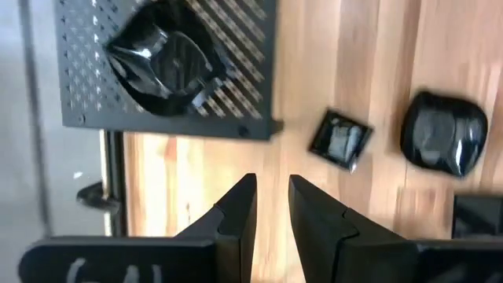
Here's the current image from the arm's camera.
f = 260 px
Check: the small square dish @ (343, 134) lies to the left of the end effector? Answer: Nope.
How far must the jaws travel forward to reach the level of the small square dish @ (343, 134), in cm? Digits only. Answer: 21
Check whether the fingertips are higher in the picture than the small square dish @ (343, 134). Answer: Nope.
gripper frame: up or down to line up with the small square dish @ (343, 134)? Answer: down
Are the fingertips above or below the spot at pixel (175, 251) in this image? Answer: Above.
